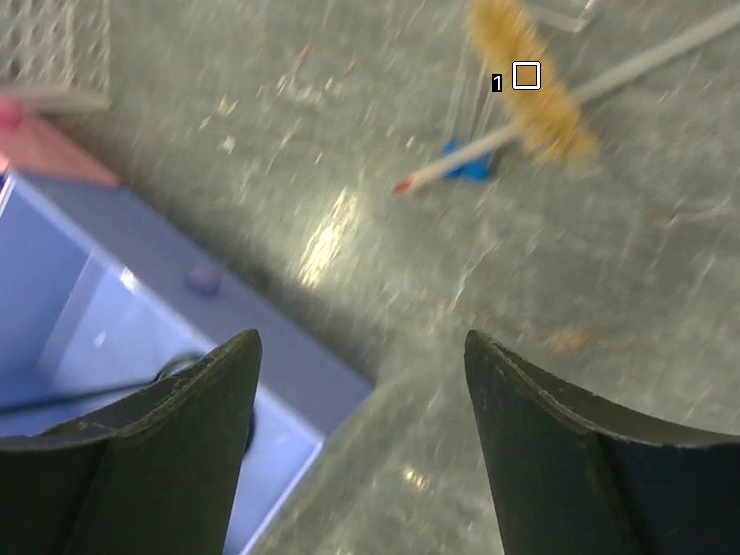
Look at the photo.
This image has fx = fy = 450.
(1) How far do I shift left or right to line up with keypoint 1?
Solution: Right 7.3 cm.
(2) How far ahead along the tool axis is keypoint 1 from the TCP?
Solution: 11.5 cm.
